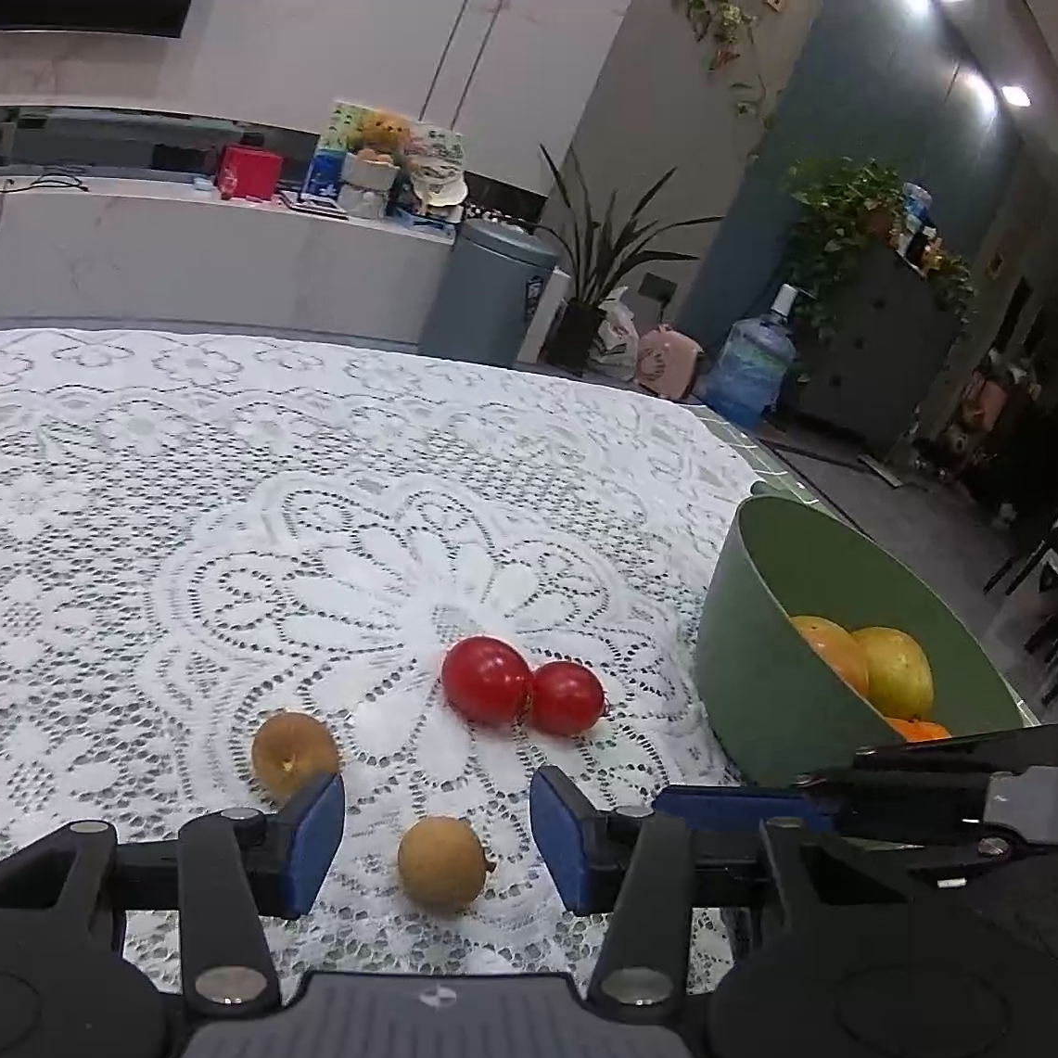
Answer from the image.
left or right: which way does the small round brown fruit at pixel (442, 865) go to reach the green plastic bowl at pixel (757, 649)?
right

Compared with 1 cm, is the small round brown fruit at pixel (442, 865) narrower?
no

